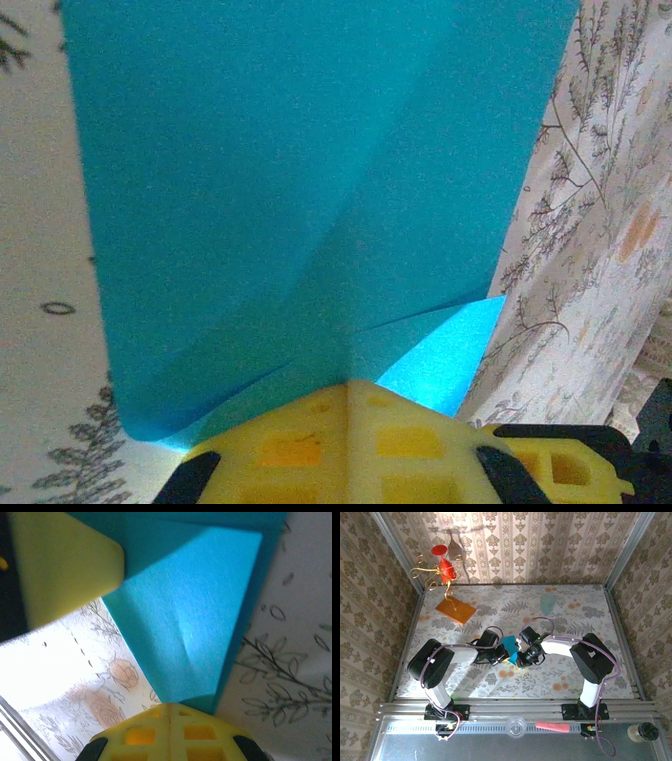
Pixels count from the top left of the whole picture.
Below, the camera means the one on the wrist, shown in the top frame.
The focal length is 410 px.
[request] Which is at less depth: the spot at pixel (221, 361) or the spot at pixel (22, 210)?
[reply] spot at pixel (22, 210)
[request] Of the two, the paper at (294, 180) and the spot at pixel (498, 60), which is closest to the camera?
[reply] paper at (294, 180)
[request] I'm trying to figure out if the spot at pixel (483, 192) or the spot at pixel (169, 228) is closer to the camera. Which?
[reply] spot at pixel (169, 228)
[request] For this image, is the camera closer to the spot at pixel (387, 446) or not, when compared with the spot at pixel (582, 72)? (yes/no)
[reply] Yes
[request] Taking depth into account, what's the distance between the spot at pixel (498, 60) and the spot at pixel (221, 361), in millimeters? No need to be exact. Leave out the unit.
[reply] 83
